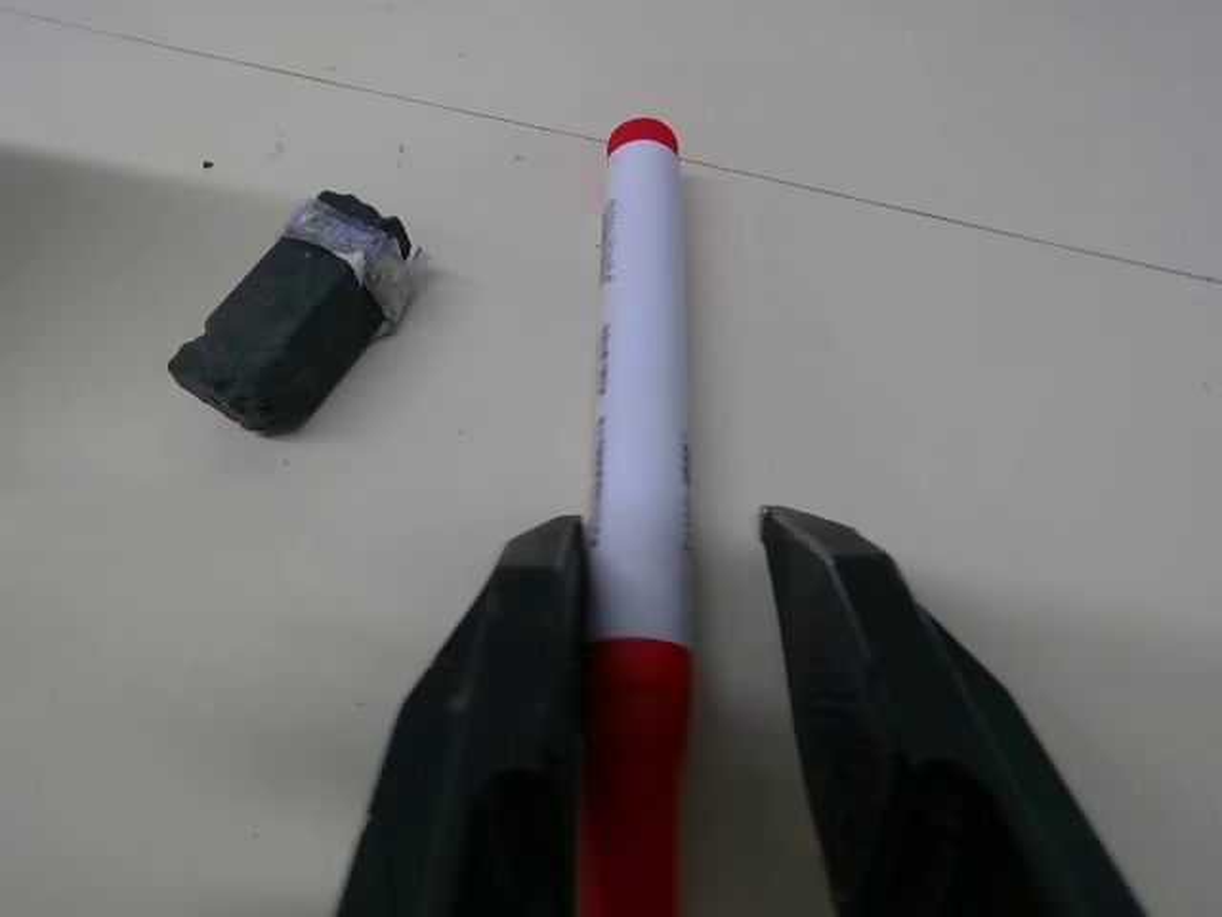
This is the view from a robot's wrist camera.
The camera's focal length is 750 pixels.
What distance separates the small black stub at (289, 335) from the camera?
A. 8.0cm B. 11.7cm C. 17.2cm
B
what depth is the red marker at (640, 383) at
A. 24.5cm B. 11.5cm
B
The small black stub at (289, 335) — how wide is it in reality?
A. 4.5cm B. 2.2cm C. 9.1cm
B
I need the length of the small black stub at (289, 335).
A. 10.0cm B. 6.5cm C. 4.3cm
C
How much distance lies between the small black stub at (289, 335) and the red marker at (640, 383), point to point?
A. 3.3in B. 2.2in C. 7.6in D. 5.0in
B
